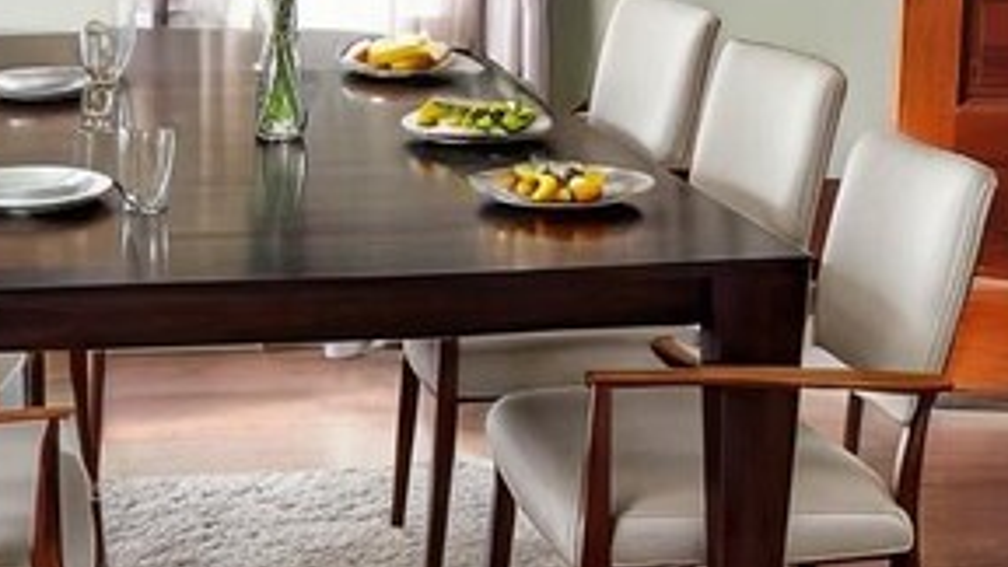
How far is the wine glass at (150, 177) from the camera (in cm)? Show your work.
Edges: (147, 125), (144, 218)
Real size ≈ 11.8 cm
Size in the image = √((147 - 144)² + (218 - 125)²) = 93 px
Focal length ≈ 2020 px
Depth = focal length × real size / size in the image = 2020 × 11.8 / 93 = 256.3 cm
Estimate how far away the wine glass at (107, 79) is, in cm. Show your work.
Edges: (107, 20), (107, 126)
Real size ≈ 16.6 cm
Size in the image = 126 - 20 = 106 px
Depth = focal length × real size / size in the image = 2020 × 16.6 / 106 = 316.3 cm
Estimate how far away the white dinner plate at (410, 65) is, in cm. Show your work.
Edges: (339, 61), (478, 61)
Real size ≈ 24.9 cm
Size in the image = 478 - 339 = 139 px
Depth = focal length × real size / size in the image = 2020 × 24.9 / 139 = 361.9 cm
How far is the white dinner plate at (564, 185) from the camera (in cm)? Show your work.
Edges: (474, 178), (653, 191)
Real size ≈ 23.7 cm
Size in the image = √((653 - 474)² + (191 - 178)²) = 179 px
Depth = focal length × real size / size in the image = 2020 × 23.7 / 179 = 267.5 cm
